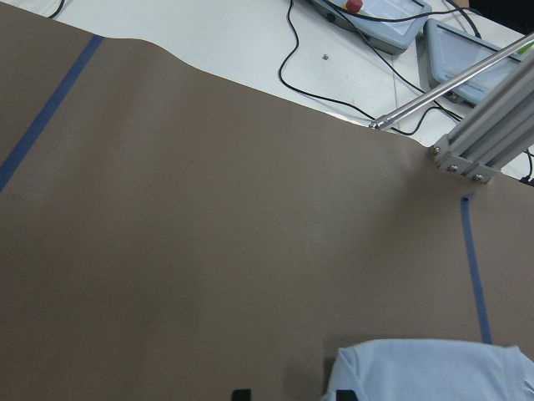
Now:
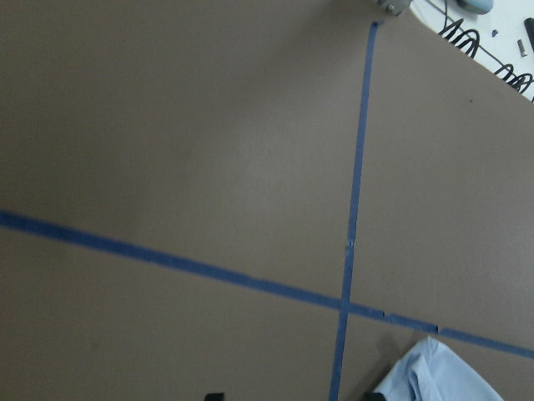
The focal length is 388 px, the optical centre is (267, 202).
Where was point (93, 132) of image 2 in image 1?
out of view
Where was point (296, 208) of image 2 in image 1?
out of view
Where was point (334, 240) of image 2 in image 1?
out of view
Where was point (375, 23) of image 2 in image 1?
[465, 198]
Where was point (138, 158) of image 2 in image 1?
out of view
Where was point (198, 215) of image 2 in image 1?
out of view
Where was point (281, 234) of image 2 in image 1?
out of view
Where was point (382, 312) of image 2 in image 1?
out of view
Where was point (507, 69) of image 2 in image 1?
out of view
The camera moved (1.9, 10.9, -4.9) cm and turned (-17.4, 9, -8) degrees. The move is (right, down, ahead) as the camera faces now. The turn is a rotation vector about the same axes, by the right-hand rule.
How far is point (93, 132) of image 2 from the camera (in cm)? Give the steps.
In image 1: out of view, so can't triangulate
Depth by eye ≈ 28.1 cm
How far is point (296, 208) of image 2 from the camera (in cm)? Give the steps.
In image 1: out of view, so can't triangulate
Depth by eye ≈ 35.4 cm
